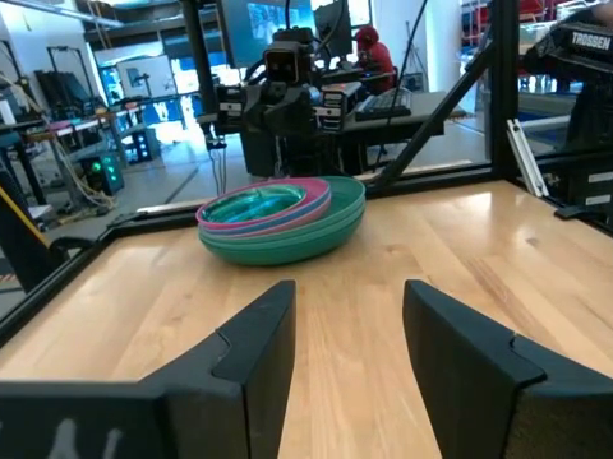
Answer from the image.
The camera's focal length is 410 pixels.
Which is the more distant of the spot at (373, 237) and the spot at (322, 355)? Answer: spot at (373, 237)
Which is the more distant of the spot at (348, 435) and the spot at (123, 84)? Answer: spot at (123, 84)
Which is the more distant of the spot at (9, 49) and the spot at (359, 191)? Answer: spot at (9, 49)
Depth to the spot at (581, 302), please. Answer in millimetres. No need to be exact. Just the number. Answer: 377
distance from the spot at (123, 84) to the spot at (359, 191), in millimetres? No need to be exact. Just the number. Answer: 5142
What's the distance between the spot at (322, 355) and the spot at (348, 435), in millimetres? No need to be exact. Just the number. Answer: 91
